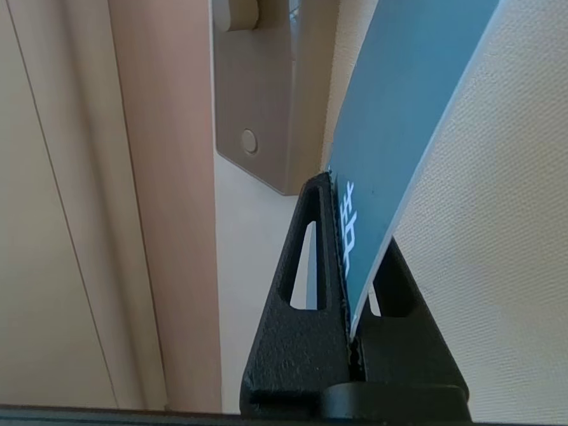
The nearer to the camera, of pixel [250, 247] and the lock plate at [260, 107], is the lock plate at [260, 107].
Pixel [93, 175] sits 58.4 centimetres from the camera.
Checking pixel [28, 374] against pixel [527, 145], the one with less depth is pixel [527, 145].
